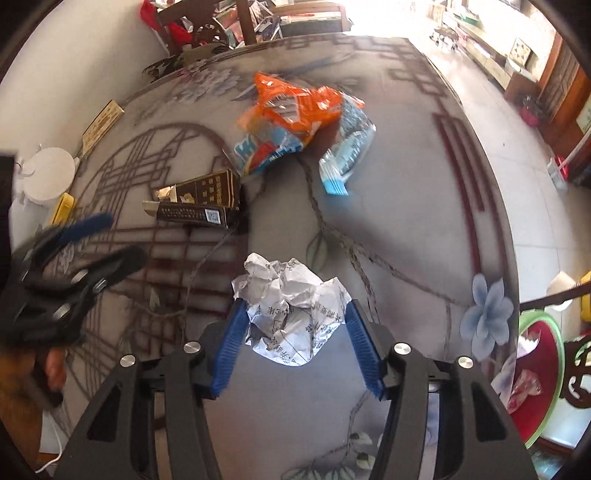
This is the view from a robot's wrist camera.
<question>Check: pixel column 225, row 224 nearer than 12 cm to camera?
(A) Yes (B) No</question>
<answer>(B)</answer>
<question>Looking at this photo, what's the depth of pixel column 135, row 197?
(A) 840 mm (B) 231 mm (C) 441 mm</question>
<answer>(B)</answer>
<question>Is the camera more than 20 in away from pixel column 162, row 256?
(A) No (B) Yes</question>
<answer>(A)</answer>
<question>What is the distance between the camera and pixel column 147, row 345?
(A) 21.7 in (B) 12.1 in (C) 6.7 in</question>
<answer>(C)</answer>
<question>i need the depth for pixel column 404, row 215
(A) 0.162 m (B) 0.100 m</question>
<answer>(A)</answer>
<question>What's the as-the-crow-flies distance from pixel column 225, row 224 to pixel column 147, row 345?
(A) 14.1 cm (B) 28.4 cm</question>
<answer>(A)</answer>
